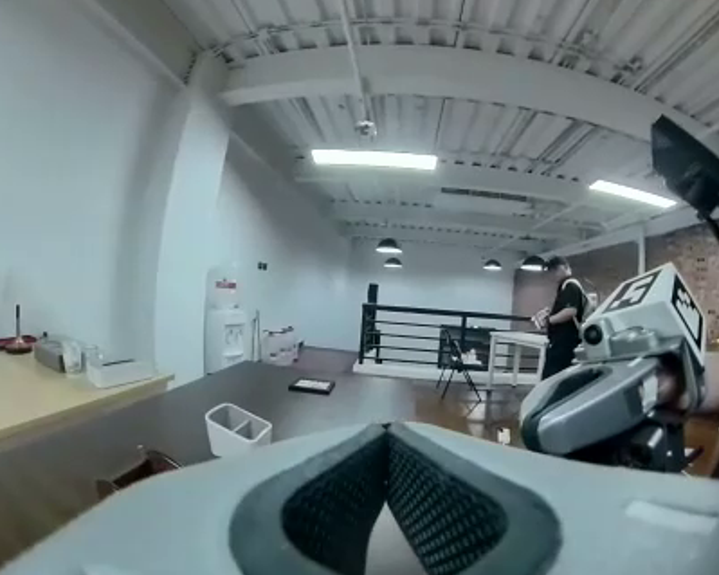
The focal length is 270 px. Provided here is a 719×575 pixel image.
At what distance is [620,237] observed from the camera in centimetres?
343.0

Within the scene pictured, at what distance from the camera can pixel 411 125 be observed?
2.764 m

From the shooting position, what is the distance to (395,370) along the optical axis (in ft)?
12.324

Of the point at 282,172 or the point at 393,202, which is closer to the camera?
the point at 282,172

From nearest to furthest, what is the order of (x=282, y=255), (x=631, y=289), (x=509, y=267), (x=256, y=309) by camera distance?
(x=631, y=289) < (x=256, y=309) < (x=282, y=255) < (x=509, y=267)

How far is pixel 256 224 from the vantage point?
3.306m

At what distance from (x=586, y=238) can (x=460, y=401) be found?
4.174m

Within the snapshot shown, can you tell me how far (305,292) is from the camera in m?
4.941

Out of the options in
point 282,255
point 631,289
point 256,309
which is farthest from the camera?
point 282,255

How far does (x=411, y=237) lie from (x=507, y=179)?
2.231 meters

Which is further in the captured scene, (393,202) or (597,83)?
(393,202)

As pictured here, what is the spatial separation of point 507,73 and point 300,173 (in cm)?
300.1

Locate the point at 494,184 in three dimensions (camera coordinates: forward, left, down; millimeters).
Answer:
(3410, -1865, -1457)

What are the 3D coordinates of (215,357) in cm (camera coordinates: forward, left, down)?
(234.9, 133.4, 63.8)

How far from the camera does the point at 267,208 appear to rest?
3.496 m

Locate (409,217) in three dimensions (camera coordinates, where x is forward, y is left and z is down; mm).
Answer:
(5040, -947, -1347)

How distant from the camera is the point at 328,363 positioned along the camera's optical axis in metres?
4.242

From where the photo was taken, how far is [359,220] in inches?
209.48

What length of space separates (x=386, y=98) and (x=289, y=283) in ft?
9.733

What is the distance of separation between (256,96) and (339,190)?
286.9 cm

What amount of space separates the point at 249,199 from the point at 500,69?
9.349ft

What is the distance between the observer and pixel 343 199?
5.137 metres

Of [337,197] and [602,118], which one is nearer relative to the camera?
[602,118]
